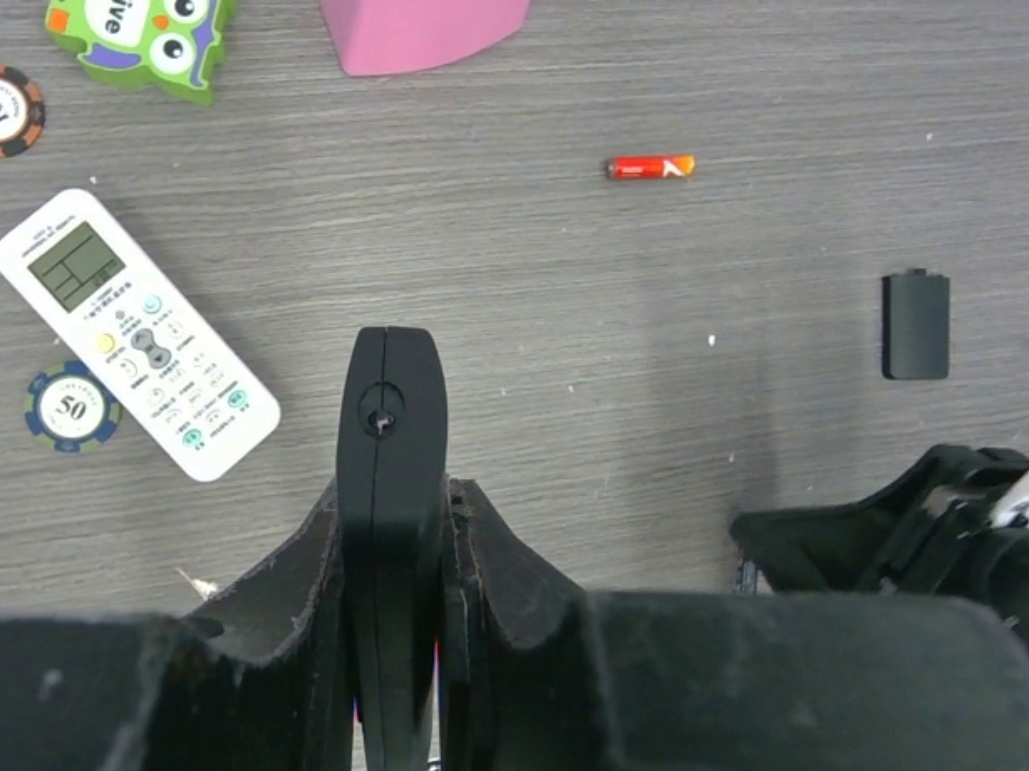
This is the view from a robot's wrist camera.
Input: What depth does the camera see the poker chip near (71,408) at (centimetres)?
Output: 31.4 centimetres.
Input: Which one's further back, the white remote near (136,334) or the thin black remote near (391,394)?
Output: The white remote, by depth.
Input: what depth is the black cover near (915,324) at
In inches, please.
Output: It's about 15.3 inches away.
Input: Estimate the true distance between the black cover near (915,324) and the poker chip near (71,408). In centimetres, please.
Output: Straight line: 42.9 centimetres.
